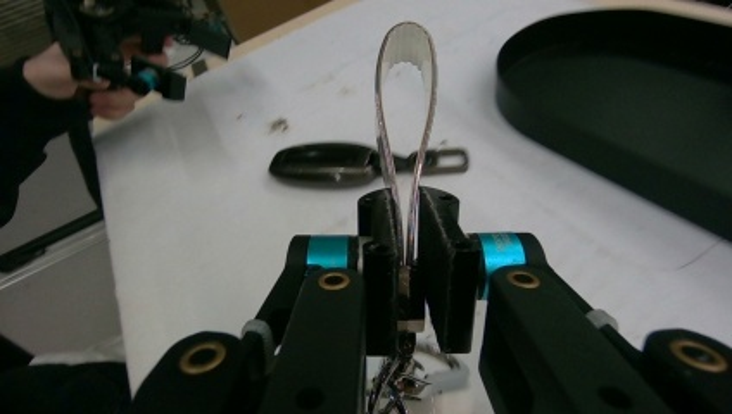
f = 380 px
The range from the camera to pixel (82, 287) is 124.1 cm.
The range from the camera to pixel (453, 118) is 30.9 cm.
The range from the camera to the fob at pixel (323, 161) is 28.0 cm.
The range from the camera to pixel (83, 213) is 150.0 cm.
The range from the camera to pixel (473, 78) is 33.8 cm.
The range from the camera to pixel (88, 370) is 27.3 cm.
